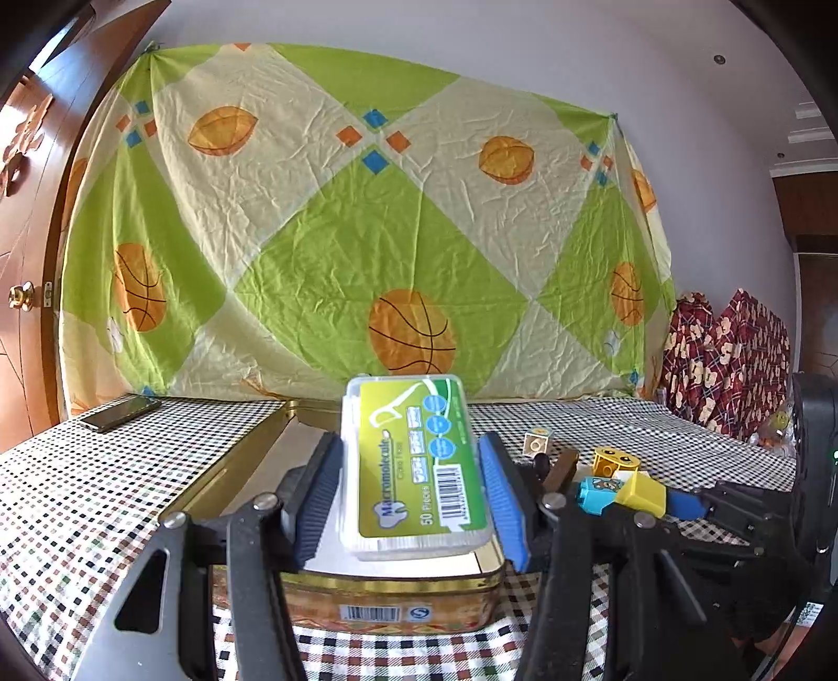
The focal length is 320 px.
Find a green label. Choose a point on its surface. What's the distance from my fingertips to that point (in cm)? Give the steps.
Where the fingertips would meet: pixel (409, 441), depth ≈ 13.1 cm
Green label: pixel (420, 476), depth ≈ 10.7 cm
Ahead = object depth - fingertip depth = 10.7 - 13.1 = -2.4 cm
Right of the fingertips ≈ 0.4 cm
Down from the fingertips ≈ 0.7 cm
Distance = sqrt(ahead^2 + right^2 + down^2) = sqrt((-2.4)^2 + 0.4^2 + 0.7^2) = 2.5 cm
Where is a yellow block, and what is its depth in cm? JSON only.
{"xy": [641, 493], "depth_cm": 14.0}
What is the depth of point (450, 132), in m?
0.510
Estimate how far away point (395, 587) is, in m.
0.117
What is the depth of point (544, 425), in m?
0.504
